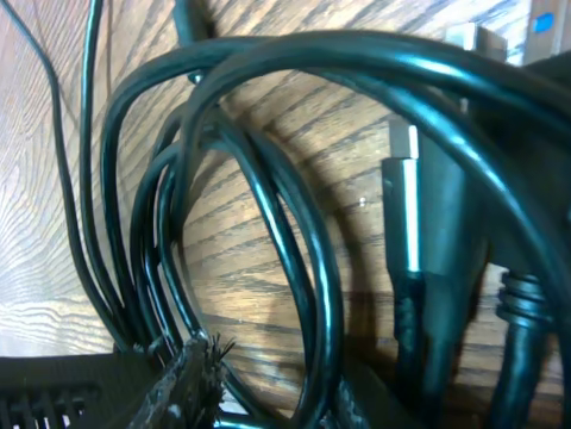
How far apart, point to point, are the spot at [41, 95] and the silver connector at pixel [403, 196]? Around 0.268 m
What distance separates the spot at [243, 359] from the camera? Around 0.129 m
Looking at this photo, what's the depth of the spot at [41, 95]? Around 0.250 m
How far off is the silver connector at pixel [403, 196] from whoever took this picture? Around 0.069 m
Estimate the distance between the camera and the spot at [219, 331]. Around 0.137 m
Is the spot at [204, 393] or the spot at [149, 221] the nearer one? The spot at [204, 393]
